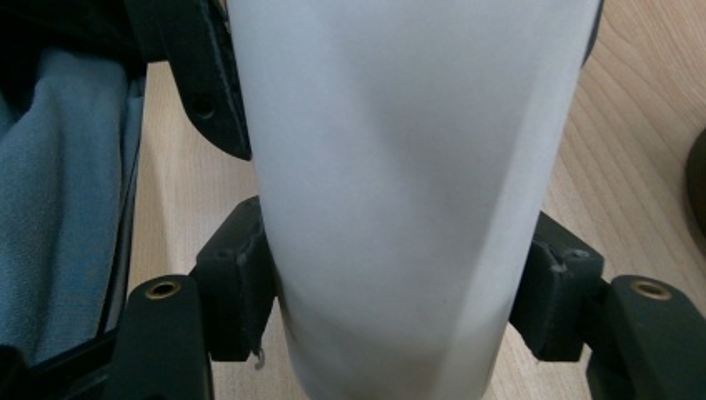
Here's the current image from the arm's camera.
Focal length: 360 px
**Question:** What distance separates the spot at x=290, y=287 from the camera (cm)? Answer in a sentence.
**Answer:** The spot at x=290, y=287 sits about 7.2 cm away.

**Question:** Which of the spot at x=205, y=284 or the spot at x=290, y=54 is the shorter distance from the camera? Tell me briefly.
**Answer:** Should be the spot at x=290, y=54.

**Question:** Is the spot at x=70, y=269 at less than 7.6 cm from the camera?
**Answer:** no

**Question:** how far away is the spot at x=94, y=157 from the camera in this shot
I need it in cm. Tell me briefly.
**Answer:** Looks like 16.7 cm.

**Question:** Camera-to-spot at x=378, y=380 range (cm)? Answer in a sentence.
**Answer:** The spot at x=378, y=380 sits about 7.3 cm away.

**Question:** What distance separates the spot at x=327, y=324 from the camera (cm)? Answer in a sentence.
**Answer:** The camera is 7.0 cm from the spot at x=327, y=324.

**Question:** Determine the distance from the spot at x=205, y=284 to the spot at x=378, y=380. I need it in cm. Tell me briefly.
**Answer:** Looks like 4.0 cm.

